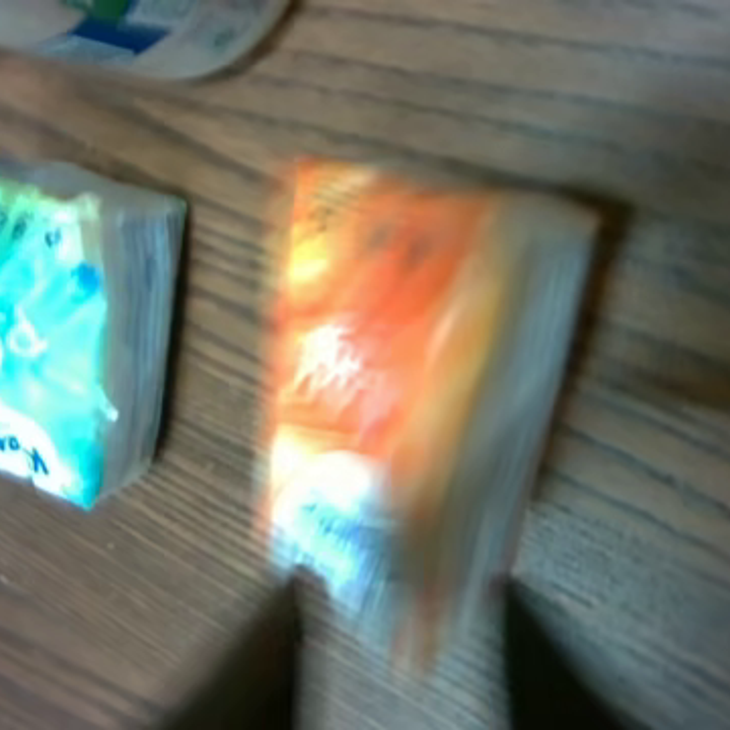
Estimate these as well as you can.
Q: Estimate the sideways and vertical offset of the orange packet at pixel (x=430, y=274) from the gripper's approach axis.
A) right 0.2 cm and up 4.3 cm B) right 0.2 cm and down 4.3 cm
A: A
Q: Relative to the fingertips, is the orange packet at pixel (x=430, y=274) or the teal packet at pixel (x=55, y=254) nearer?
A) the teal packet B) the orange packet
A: B
